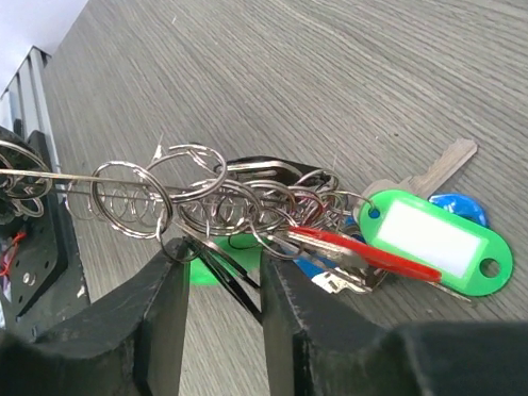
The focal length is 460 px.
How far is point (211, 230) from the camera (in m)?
0.135
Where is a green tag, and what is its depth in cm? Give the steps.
Position in the image: (417, 231)
Edges: (425, 264), (449, 212)
Size in pixels = √((449 − 425)² + (264 − 212)²) = 57 px
Real size ≈ 1.9 cm
Distance from the camera = focal length × real size / size in pixels = 460 × 1.9 / 57 = 15.3 cm
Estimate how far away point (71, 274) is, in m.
0.334
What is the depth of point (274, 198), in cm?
13.8
